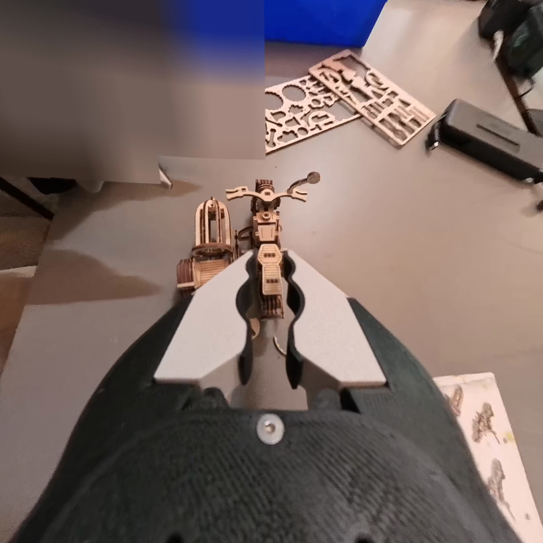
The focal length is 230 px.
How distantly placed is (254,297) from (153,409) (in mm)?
150

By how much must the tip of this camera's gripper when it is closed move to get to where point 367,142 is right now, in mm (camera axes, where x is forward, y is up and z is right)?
(137, 150, 122)

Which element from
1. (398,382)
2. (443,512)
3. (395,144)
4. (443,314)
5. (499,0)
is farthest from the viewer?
(499,0)

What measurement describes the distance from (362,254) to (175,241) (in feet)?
0.620

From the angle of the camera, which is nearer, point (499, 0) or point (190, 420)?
point (190, 420)

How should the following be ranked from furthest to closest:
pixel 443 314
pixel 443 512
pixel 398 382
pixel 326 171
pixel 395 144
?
1. pixel 395 144
2. pixel 326 171
3. pixel 443 314
4. pixel 398 382
5. pixel 443 512

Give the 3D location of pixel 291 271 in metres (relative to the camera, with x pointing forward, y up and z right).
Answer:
(0.119, 0.000, 0.010)

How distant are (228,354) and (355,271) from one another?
190mm

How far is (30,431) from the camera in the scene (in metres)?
0.163

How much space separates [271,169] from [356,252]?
0.133m

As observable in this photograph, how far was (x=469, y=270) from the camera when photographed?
245mm

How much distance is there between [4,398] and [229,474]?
0.760 ft

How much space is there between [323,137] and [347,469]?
31.9 centimetres

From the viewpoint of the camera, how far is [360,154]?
11.08 inches

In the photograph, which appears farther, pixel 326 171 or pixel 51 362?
pixel 326 171

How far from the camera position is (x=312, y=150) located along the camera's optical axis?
0.905 ft

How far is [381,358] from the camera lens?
69 millimetres

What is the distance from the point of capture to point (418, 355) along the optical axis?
21.0cm

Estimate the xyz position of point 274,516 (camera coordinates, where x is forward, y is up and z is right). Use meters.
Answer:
(0.039, -0.042, 0.001)

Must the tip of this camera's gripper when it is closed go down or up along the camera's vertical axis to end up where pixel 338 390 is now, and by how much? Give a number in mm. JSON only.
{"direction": "down", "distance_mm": 47}

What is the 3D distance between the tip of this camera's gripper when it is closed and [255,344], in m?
0.092

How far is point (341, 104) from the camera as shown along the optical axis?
1.003ft

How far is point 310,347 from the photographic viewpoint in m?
0.073

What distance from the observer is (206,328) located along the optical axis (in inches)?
3.12

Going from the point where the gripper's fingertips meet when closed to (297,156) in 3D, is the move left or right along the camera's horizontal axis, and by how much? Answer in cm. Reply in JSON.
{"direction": "right", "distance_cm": 3.1}

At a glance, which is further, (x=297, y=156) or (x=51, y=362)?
(x=297, y=156)

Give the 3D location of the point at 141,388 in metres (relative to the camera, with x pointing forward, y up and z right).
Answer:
(0.061, -0.031, -0.035)
